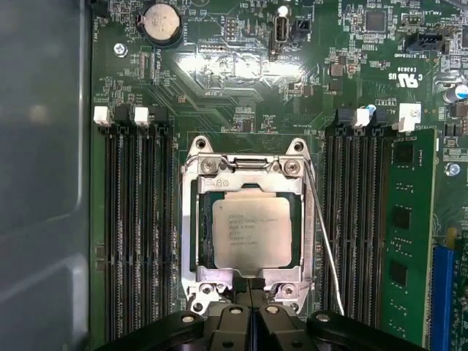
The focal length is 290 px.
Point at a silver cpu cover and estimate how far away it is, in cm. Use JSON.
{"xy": [252, 232], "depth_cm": 16.0}
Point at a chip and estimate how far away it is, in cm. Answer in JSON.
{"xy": [374, 17], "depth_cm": 16.7}
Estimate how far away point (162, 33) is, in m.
0.157
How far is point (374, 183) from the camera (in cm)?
16.6
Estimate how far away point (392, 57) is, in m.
0.168
